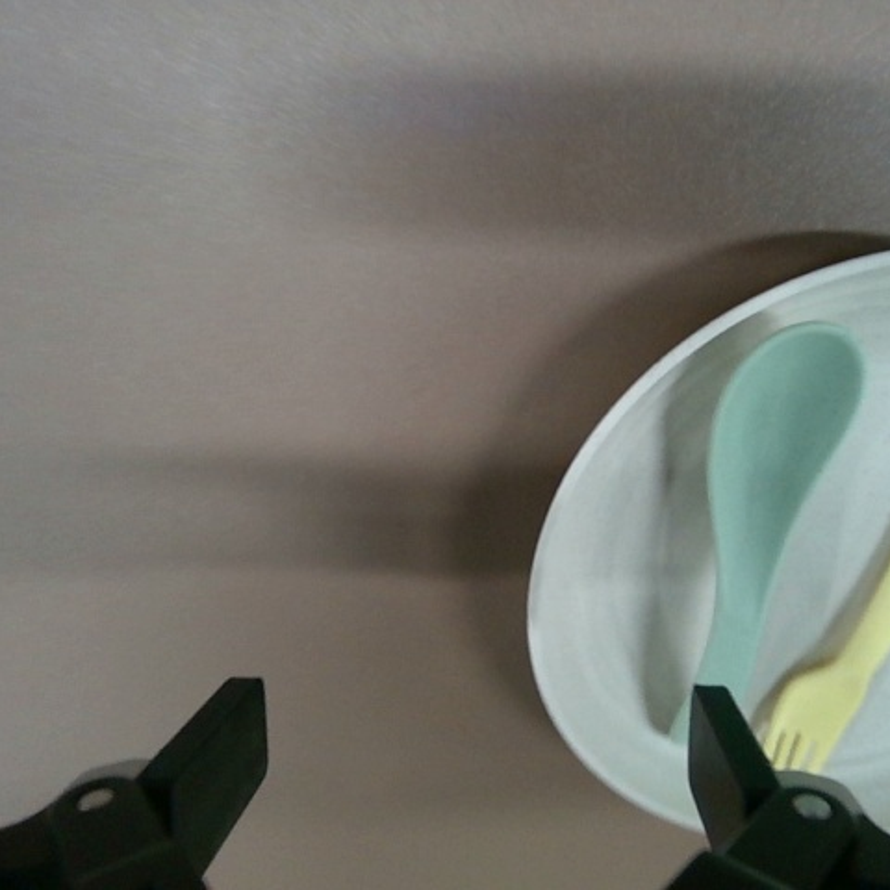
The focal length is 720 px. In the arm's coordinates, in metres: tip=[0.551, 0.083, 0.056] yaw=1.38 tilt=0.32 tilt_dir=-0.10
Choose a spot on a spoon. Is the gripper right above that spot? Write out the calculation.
Spoon: pixel (788, 399)
Going straight down, the gripper lands at: (484, 570)
Gap right in the picture ~ 0.081 m
Gap up in the picture ~ 0.060 m
Picture right, in the arm's axes = (cos(yaw), sin(yaw)) = (cos(1.38), sin(1.38)) = (0.190, 0.982)
Picture up, in the arm's axes = (-sin(yaw), cos(yaw)) = (-0.982, 0.190)
Move = gap right * picture right + gap up * picture up = 0.081 * (0.190, 0.982) + 0.060 * (-0.982, 0.190) = (-0.044, 0.091) m
Goal = tip + move = (0.551, 0.083) + (-0.044, 0.091) = (0.507, 0.174) m
Distance to move = sqrt((-0.044)**2 + 0.091**2) = 0.101 m
Lined up (within 0.02 m)? 0.101 >= 0.02, so no
